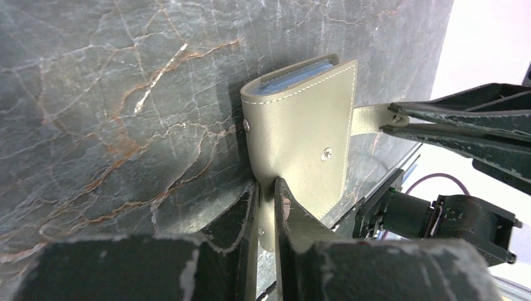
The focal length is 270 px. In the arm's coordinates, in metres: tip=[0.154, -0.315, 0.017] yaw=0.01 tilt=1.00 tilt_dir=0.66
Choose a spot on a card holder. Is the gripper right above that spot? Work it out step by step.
Card holder: pixel (297, 100)
Going straight down, the gripper lands at: (251, 179)
Offset right in the picture ~ 0.006 m
Offset up in the picture ~ 0.047 m
Picture right, in the arm's axes = (cos(yaw), sin(yaw)) = (cos(0.01), sin(0.01)) = (1.000, 0.010)
Picture up, in the arm's axes = (-sin(yaw), cos(yaw)) = (-0.010, 1.000)
Move = offset right * picture right + offset up * picture up = 0.006 * (1.000, 0.010) + 0.047 * (-0.010, 1.000) = (0.006, 0.047) m
Target = tip + move = (0.154, -0.315) + (0.006, 0.047) = (0.160, -0.268) m
Distance to move = sqrt(0.006**2 + 0.047**2) = 0.047 m
Lined up (within 0.02 m)? 0.047 >= 0.02, so no
